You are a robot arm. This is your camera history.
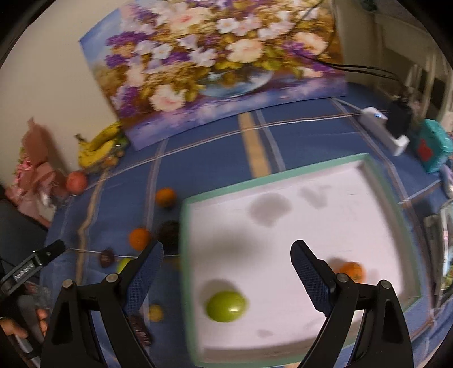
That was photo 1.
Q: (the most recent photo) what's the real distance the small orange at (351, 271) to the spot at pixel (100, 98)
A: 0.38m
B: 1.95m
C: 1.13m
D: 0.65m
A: D: 0.65m
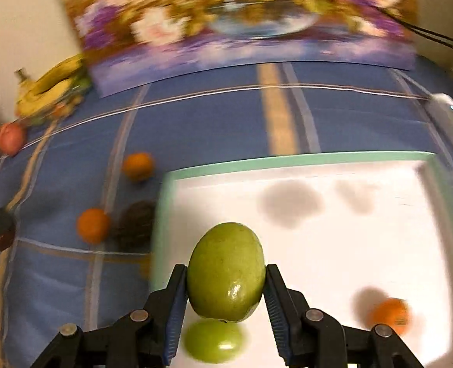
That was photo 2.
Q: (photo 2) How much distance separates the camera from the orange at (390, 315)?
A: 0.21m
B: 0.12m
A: B: 0.12m
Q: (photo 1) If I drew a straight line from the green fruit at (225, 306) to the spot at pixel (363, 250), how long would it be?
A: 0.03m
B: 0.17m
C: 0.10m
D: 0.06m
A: B: 0.17m
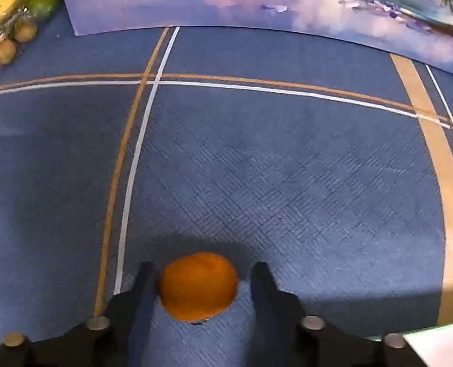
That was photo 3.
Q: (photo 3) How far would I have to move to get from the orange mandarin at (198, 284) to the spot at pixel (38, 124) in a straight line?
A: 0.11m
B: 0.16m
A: B: 0.16m
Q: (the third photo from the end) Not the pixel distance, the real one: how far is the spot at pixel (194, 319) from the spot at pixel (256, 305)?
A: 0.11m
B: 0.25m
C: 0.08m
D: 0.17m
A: C: 0.08m
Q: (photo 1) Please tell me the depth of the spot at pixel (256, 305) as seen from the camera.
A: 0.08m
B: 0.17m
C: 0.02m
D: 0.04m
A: B: 0.17m
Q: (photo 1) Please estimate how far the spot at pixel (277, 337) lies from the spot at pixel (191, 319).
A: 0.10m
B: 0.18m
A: A: 0.10m
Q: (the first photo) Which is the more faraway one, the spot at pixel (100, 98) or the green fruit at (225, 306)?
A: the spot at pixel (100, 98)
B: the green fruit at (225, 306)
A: A: the spot at pixel (100, 98)
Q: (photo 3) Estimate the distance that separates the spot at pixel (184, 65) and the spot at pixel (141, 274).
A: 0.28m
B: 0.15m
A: B: 0.15m
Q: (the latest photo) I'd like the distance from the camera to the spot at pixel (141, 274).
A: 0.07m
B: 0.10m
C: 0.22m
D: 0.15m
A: B: 0.10m
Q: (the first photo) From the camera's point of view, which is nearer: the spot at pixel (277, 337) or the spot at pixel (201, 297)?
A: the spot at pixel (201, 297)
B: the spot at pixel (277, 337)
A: B: the spot at pixel (277, 337)
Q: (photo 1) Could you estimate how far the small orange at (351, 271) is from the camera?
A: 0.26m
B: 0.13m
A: B: 0.13m
